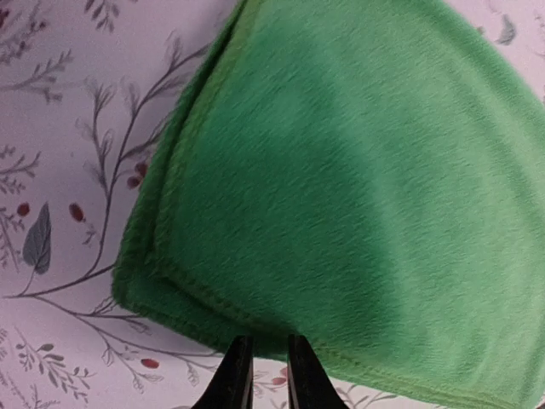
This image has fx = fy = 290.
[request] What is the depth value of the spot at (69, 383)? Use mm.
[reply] 105 mm
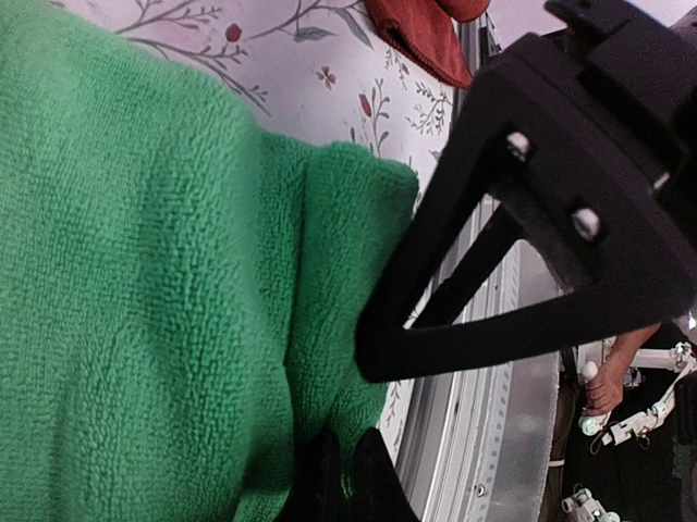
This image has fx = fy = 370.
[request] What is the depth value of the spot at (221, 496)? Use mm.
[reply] 62 mm
